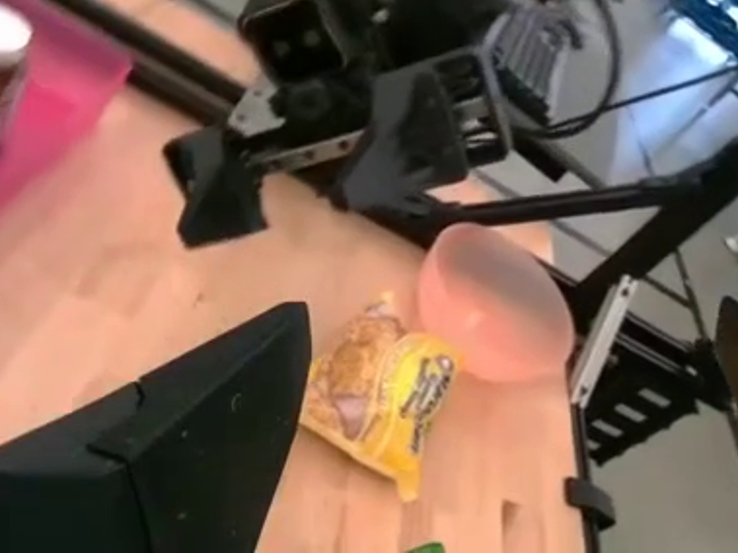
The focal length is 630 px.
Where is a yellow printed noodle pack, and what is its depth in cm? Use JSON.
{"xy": [378, 380], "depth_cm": 47.4}
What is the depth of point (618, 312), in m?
0.696
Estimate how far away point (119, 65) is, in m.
0.514
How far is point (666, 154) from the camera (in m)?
4.038
